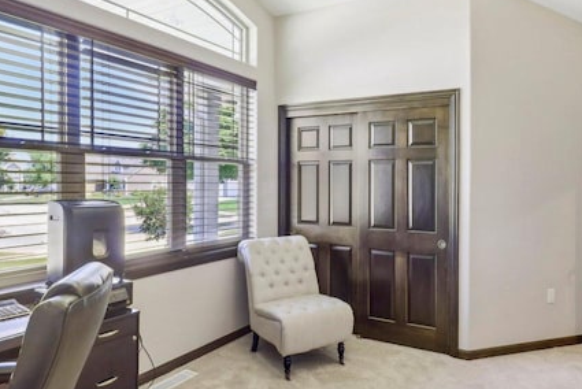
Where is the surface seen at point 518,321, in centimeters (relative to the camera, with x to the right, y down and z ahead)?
(187, 104, 331)

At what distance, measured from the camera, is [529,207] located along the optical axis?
10.9 ft

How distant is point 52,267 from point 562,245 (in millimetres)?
3666

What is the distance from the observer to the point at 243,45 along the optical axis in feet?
13.3

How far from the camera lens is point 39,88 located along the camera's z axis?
101 inches

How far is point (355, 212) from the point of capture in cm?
382

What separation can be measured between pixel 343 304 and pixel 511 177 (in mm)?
1702

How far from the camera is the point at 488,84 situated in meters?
3.20

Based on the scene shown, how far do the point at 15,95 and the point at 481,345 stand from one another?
350cm

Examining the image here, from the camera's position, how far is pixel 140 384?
3.05 metres

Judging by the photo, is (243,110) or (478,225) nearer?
(478,225)

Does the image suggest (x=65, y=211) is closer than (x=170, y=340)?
Yes

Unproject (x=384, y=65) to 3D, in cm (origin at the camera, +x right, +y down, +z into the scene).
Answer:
(82, -112, 362)

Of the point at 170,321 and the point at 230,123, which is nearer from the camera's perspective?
the point at 170,321

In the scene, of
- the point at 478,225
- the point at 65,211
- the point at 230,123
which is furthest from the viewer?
the point at 230,123

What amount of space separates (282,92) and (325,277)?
1842 millimetres

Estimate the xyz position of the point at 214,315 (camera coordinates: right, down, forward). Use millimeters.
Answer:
(-614, 1000, 3652)

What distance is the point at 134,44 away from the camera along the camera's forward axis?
9.82 ft

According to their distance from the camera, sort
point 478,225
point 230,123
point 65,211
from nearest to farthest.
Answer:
point 65,211
point 478,225
point 230,123

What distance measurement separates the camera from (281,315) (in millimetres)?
3120

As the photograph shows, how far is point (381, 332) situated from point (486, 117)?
79.8 inches

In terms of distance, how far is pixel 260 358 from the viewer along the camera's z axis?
136 inches

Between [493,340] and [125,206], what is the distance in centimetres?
294
